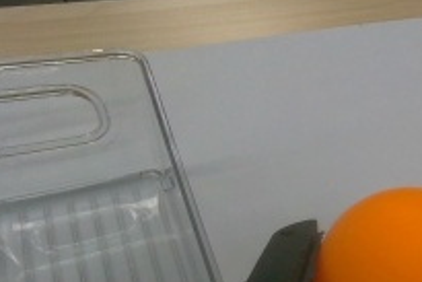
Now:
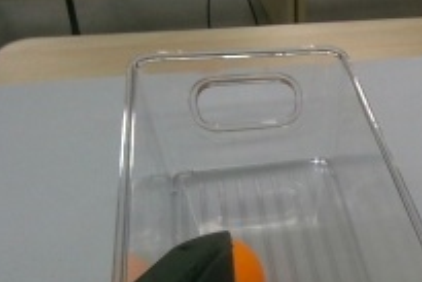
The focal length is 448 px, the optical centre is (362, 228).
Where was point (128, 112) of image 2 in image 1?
out of view
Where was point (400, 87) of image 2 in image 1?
[248, 74]
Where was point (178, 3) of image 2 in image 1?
out of view
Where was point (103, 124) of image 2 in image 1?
out of view
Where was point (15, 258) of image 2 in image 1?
out of view
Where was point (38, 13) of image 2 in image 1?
out of view
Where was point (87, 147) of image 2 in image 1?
out of view
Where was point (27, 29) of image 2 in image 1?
out of view
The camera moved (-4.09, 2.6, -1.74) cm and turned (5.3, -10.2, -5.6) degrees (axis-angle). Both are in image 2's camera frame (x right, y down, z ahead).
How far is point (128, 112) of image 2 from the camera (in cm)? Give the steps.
In image 1: out of view, so can't triangulate
Depth by eye: about 18.2 cm
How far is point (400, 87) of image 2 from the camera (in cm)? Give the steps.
In image 1: (248, 74)
Lens distortion: small
With the camera's turn undone = (248, 74) rotated by (-5.3, 10.2, 5.6) degrees = (345, 116)
Disparity in x = 345 - 400 = -55 px
Pixels from centre = 345 - 362 = -17 px
Depth = (focal length * move right - pixels from centre * move ahead) / disparity = (448 * (-4.09) - (-17) * (-1.74)) / (-55) = (-1832.32 - 29.58) / (-55) = -1861.9 / (-55) = 33.9 cm
